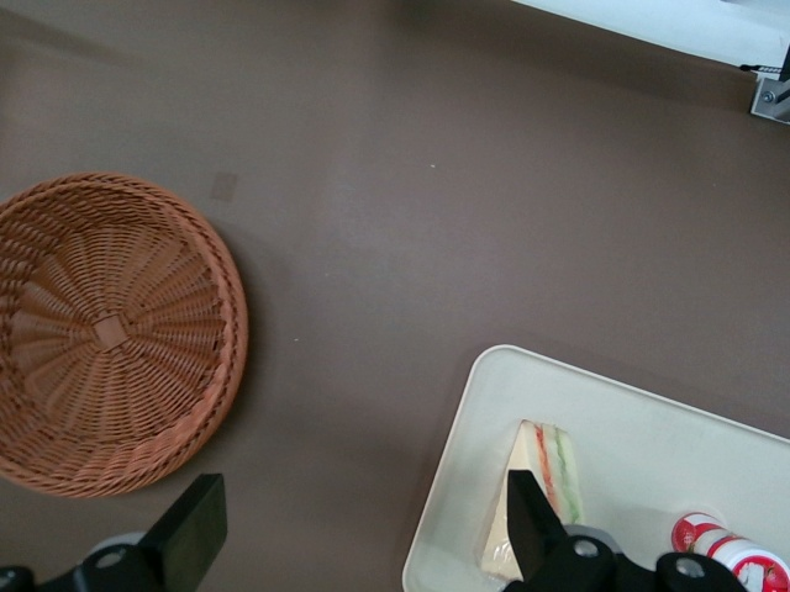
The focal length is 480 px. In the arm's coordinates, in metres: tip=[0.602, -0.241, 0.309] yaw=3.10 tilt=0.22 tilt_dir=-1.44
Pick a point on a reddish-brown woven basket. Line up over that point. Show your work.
Reddish-brown woven basket: at (125, 311)
Going straight down, the gripper lands at: (397, 371)
Gap right in the image ~ -0.270 m
Gap up in the image ~ 0.064 m
Image right, in the arm's axes = (cos(yaw), sin(yaw)) = (cos(3.10), sin(3.10)) = (-0.999, 0.042)
Image up, in the arm's axes = (-sin(yaw), cos(yaw)) = (-0.042, -0.999)
Move = gap right * image right + gap up * image up = -0.270 * (-0.999, 0.042) + 0.064 * (-0.042, -0.999) = (0.267, -0.075) m
New position = tip + move = (0.602, -0.241) + (0.267, -0.075) = (0.869, -0.316) m
Distance to move = sqrt(0.267**2 + (-0.075)**2) = 0.277 m
Lined up before moving (within 0.02 m)? 0.277 >= 0.02, so no
